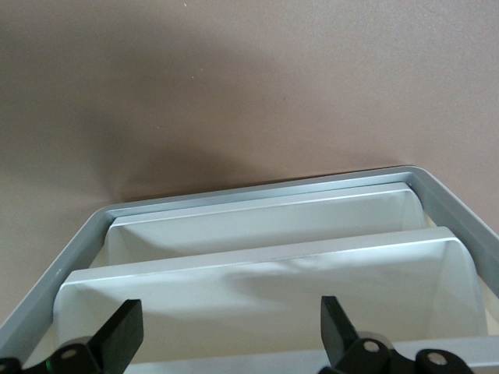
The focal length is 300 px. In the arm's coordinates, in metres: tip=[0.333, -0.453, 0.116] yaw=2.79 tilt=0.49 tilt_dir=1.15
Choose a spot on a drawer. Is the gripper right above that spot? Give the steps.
Drawer: at (265, 277)
Where the gripper would land: (236, 268)
Error right in the picture ≈ 0.018 m
Error up in the picture ≈ -0.007 m
Picture right, in the arm's axes = (cos(yaw), sin(yaw)) = (cos(2.79), sin(2.79)) = (-0.939, 0.344)
Picture up, in the arm's axes = (-sin(yaw), cos(yaw)) = (-0.344, -0.939)
Move = error right × picture right + error up × picture up = 0.018 × (-0.939, 0.344) + (-0.007) × (-0.344, -0.939) = (-0.014, 0.013) m
Target = tip + move = (0.333, -0.453) + (-0.014, 0.013) = (0.319, -0.440) m
Length of the move = √((-0.014)² + 0.013²) = 0.019 m
Lined up (within 0.02 m)? 0.019 < 0.02, so yes
